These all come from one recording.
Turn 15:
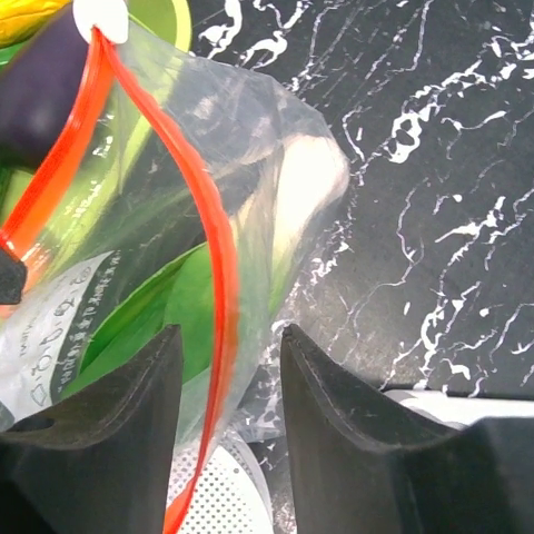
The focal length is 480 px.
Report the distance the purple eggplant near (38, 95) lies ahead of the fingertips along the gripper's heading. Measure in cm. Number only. 21.1
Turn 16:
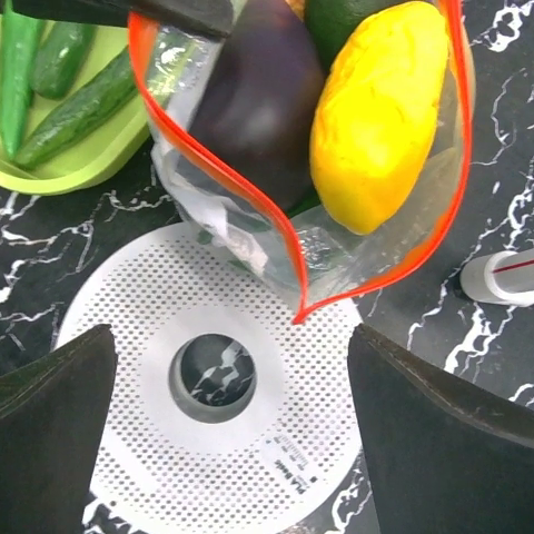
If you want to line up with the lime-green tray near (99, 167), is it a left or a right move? left
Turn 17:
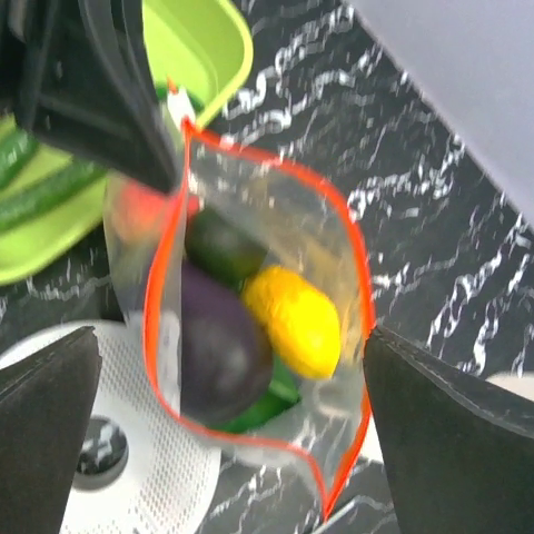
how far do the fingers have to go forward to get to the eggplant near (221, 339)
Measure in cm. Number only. 6.0
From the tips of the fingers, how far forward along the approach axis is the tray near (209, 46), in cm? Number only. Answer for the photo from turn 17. 41.9
